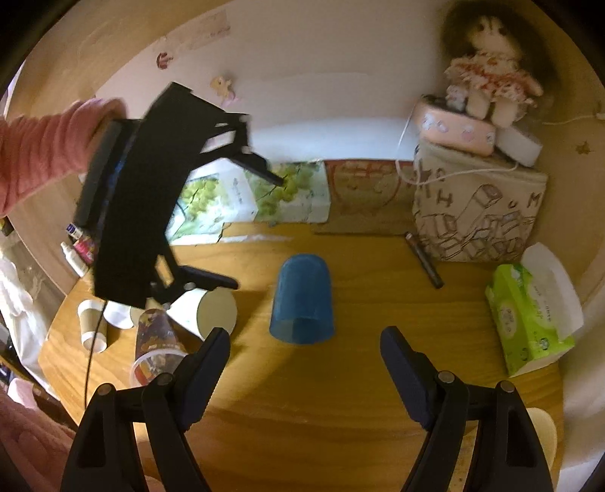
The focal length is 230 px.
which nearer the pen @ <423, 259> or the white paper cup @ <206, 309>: The white paper cup.
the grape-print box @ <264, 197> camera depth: 45.2 cm.
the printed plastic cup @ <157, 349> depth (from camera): 19.8 cm.
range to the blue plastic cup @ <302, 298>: 24.6 cm.
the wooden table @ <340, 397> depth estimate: 21.5 cm.
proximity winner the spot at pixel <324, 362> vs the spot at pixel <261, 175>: The spot at pixel <261, 175>.
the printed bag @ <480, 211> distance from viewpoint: 23.3 cm.
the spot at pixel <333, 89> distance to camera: 27.6 cm.
